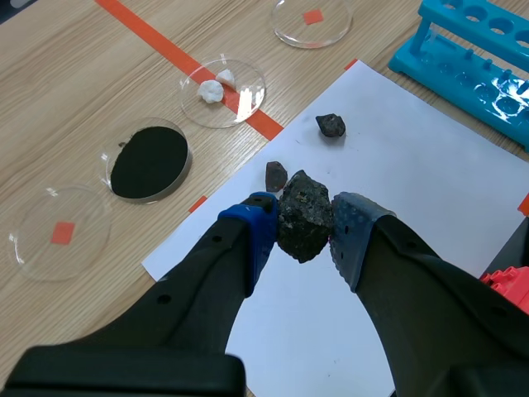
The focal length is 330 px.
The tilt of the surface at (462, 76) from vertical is 89°.
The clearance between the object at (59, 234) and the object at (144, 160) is 11 millimetres.
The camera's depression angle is 67°.
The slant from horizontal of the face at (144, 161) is 3°.
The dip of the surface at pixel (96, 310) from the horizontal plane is 0°.
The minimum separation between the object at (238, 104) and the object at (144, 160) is 16 millimetres.
